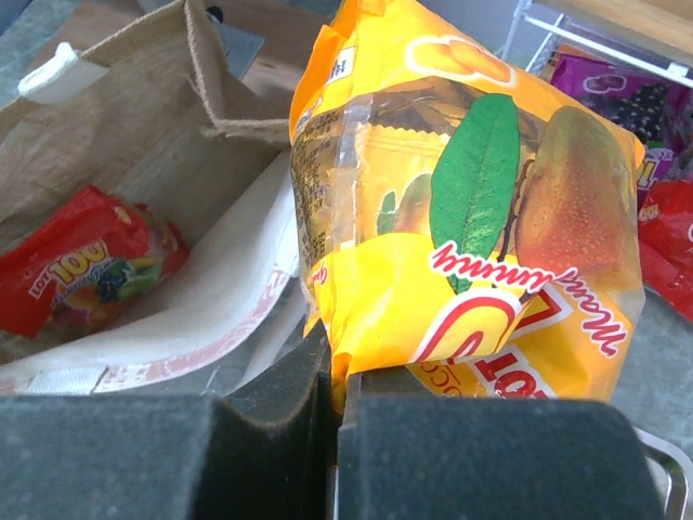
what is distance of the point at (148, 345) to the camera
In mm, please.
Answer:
338 millimetres
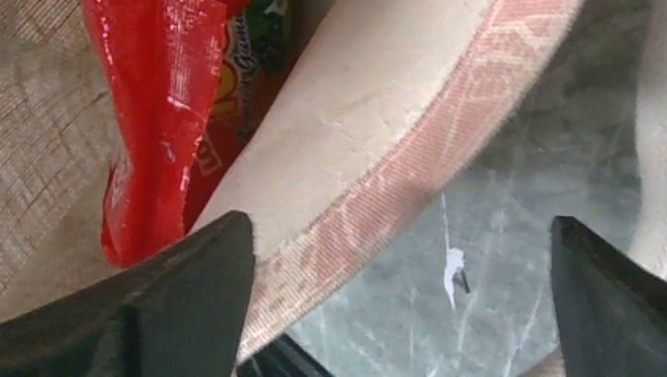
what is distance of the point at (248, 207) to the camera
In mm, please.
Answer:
205 millimetres
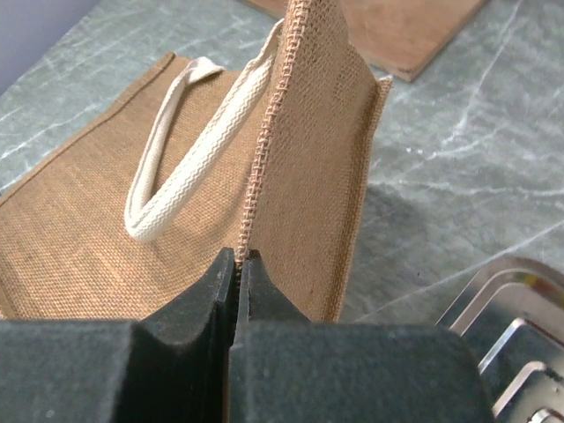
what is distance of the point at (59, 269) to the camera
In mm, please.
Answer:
272 millimetres
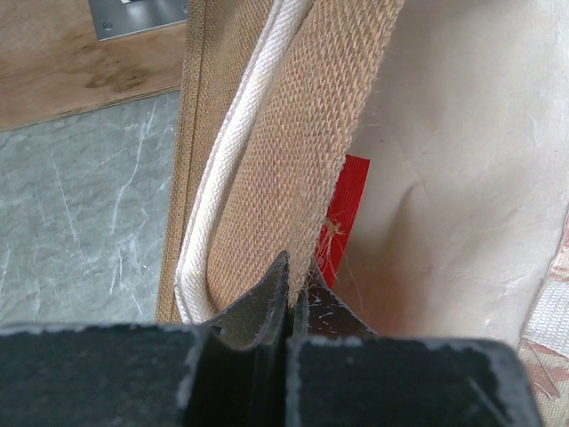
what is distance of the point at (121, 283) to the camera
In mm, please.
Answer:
366 millimetres
